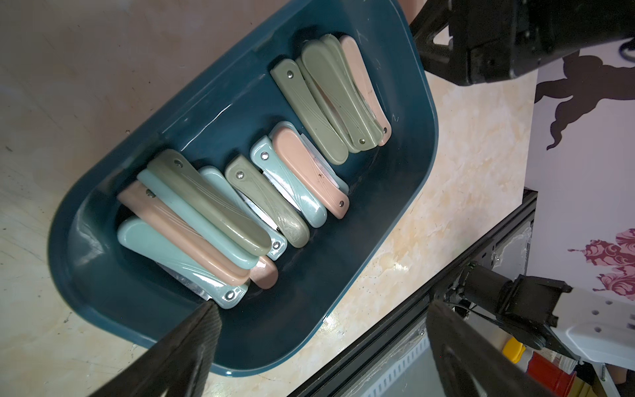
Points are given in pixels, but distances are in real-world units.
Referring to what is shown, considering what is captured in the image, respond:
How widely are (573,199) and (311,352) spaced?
67.0 cm

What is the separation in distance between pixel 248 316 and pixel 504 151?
1.658 ft

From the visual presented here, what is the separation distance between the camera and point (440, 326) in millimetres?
83

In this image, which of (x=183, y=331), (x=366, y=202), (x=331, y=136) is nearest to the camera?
(x=183, y=331)

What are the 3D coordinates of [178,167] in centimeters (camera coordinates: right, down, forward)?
(-8.9, -1.5, 14.1)

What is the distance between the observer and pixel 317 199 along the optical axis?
0.675 feet

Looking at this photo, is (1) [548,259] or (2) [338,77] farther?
(1) [548,259]

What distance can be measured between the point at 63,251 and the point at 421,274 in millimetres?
393

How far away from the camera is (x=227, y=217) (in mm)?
157

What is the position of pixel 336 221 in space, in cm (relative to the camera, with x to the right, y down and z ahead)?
(1.8, 2.8, 22.8)

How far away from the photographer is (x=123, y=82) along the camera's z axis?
0.442 ft

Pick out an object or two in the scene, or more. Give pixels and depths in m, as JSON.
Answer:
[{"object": "storage box", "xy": [104, 291], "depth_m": 0.112}]

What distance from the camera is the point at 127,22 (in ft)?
0.428

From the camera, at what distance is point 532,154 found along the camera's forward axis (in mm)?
547

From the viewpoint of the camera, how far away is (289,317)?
17.9 centimetres

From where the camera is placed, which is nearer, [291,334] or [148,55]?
[148,55]

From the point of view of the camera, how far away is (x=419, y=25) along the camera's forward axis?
0.565 feet

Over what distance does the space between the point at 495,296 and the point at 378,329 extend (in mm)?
205
